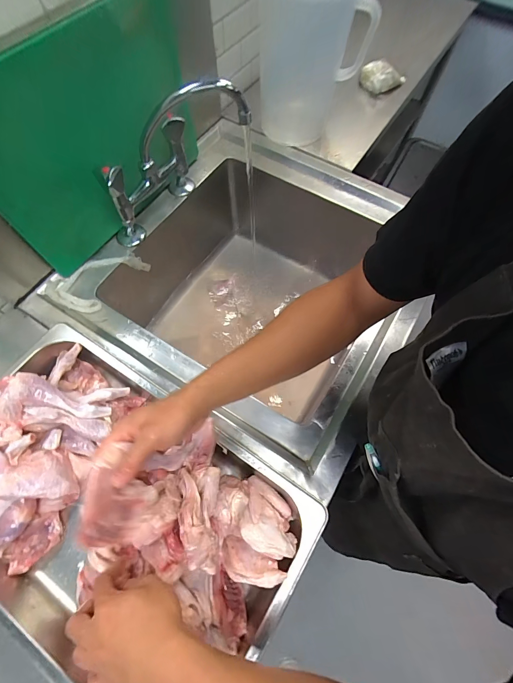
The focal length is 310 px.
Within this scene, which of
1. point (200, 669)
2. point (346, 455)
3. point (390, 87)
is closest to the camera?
point (200, 669)

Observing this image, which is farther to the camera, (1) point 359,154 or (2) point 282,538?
(1) point 359,154

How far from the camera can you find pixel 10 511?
0.413m

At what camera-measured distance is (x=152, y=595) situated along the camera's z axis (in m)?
0.313

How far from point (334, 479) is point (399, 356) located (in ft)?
0.713

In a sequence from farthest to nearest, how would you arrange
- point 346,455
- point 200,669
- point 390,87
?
point 390,87 > point 346,455 > point 200,669

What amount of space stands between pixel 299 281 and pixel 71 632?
0.836 m

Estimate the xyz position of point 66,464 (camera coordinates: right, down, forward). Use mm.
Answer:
(-269, 175, 434)

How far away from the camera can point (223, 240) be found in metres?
0.971

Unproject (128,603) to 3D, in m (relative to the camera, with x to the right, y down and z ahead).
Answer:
(-0.127, 0.260, 0.304)

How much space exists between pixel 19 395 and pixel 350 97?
1011mm

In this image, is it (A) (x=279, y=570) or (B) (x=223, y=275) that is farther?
(B) (x=223, y=275)

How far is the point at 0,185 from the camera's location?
510 millimetres

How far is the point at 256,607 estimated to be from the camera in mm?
407

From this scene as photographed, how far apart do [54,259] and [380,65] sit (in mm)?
955

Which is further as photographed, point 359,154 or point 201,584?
point 359,154

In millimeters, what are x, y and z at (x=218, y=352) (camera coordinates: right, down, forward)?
(-102, 29, 827)

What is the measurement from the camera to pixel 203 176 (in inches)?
29.89

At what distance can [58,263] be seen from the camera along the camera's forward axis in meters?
0.618

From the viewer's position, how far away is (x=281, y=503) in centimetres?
43.2

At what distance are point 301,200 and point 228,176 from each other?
0.656ft

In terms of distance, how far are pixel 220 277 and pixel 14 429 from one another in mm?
655

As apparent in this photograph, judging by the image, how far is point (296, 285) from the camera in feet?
3.014
